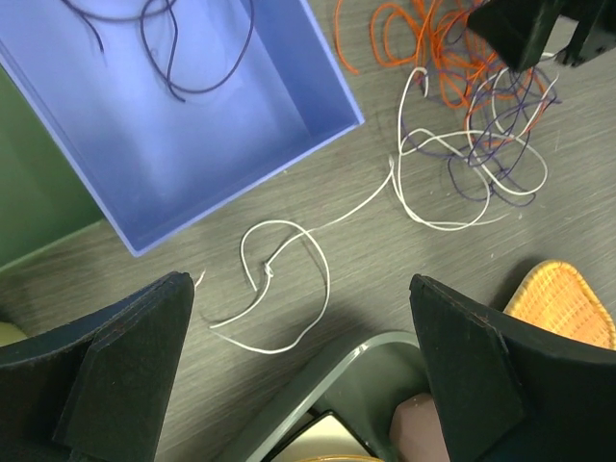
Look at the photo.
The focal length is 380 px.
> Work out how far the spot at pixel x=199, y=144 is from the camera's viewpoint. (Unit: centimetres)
28.1 centimetres
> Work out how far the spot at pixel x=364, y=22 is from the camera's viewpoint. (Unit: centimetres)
33.3 centimetres
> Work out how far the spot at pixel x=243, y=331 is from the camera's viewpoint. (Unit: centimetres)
30.4 centimetres
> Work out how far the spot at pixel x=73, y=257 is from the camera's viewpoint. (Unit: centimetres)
25.5 centimetres
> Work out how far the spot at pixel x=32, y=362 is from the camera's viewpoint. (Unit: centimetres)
6.2 centimetres
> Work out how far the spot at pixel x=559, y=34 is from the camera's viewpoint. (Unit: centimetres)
43.1 centimetres
